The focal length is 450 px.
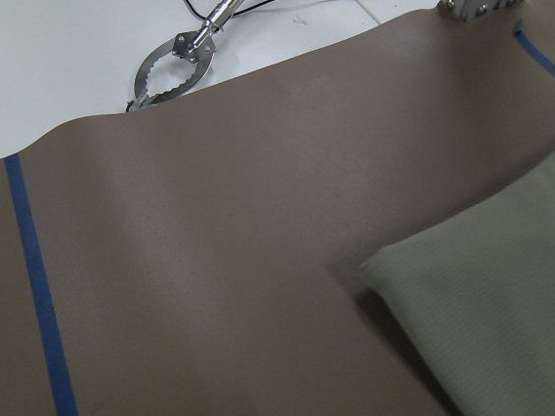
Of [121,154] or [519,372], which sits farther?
[121,154]

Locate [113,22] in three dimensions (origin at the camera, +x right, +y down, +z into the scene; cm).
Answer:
(-20.7, -23.4, 57.7)

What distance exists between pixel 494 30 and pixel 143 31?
398mm

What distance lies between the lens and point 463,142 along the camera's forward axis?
32.1cm

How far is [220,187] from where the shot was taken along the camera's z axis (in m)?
0.302

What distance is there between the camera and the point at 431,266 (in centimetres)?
26.8

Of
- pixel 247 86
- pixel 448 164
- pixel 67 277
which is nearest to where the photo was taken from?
pixel 67 277

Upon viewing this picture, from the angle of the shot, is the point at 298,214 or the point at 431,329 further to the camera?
the point at 298,214

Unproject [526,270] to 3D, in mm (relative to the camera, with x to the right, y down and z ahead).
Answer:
(144, 37, 265)

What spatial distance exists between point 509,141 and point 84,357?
0.305 m

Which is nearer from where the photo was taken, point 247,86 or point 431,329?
point 431,329

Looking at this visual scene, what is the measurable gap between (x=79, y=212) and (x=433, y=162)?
0.237 metres

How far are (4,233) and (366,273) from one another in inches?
8.97

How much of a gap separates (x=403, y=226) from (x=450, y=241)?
2.9 centimetres

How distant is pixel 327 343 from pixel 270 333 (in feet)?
0.104

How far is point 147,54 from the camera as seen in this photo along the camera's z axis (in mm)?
543

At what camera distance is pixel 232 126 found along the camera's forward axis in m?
0.332

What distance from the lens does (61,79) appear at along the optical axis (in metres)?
0.519

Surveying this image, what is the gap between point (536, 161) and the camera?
310 mm

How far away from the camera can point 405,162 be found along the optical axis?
311mm

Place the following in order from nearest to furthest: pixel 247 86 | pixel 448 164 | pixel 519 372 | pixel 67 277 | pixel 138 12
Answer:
pixel 519 372
pixel 67 277
pixel 448 164
pixel 247 86
pixel 138 12

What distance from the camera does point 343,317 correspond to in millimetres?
252

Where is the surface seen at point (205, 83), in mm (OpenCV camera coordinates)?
(-81, -140, 514)
